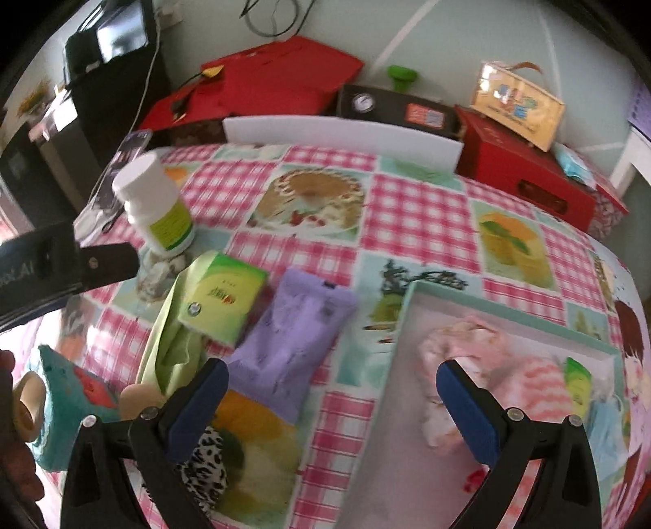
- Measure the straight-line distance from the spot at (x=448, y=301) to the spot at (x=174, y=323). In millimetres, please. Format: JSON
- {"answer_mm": 215}
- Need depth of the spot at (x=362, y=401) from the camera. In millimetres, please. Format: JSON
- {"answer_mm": 154}
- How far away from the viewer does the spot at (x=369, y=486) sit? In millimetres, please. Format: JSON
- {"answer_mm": 120}
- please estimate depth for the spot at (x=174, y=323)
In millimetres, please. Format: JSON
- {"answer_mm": 170}
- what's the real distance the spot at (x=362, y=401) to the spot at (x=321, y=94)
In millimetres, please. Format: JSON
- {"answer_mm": 393}
